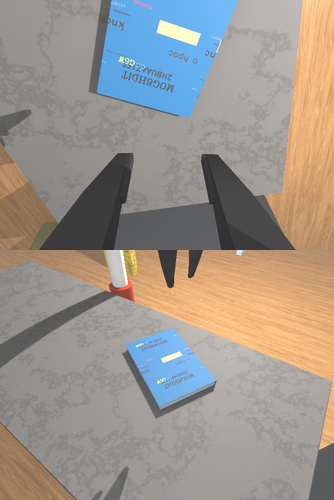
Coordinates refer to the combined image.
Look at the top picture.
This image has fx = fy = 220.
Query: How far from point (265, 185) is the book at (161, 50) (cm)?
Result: 35.3 cm
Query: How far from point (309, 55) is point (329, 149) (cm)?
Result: 64.8 cm
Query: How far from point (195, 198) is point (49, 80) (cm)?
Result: 36.7 cm
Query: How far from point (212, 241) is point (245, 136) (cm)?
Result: 32.0 cm
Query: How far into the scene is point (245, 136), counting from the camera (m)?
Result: 0.397 m
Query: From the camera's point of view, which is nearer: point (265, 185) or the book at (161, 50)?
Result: the book at (161, 50)
